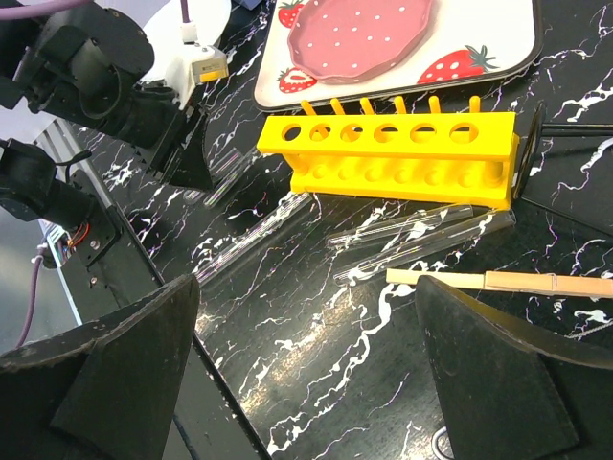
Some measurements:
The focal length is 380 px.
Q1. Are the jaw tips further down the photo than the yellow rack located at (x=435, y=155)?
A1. Yes.

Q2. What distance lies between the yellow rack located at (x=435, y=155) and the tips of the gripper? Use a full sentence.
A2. The yellow rack sits 19.9 cm from the gripper's fingertips.

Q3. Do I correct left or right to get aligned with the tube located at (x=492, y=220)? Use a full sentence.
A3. The tube located at (x=492, y=220) lies to the gripper's right.

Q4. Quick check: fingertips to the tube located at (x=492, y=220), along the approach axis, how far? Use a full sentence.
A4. Depth-wise, along the approach, the tube located at (x=492, y=220) lies in front of the fingers by 15.1 cm.

